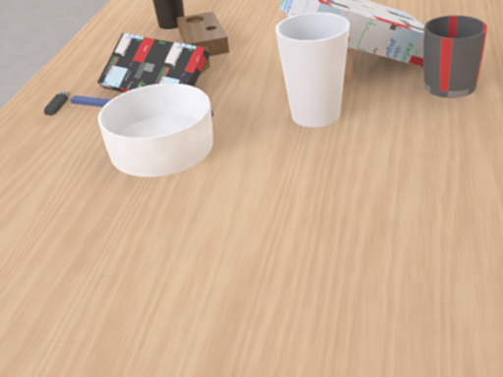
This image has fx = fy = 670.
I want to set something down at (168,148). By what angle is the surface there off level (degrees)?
88
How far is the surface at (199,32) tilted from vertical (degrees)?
90
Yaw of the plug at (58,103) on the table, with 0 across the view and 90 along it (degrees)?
79
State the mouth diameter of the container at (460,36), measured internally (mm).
63
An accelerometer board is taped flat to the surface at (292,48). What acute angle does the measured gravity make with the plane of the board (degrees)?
7
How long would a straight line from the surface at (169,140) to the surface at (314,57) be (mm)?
171
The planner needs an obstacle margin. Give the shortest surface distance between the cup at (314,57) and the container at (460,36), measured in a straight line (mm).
98
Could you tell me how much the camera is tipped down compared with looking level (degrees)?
36
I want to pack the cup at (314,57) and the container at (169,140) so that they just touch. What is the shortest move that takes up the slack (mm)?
86
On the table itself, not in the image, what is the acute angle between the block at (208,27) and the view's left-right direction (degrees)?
76
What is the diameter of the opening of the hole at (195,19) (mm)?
28
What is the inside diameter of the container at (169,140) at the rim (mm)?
115
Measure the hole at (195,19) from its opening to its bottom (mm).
6
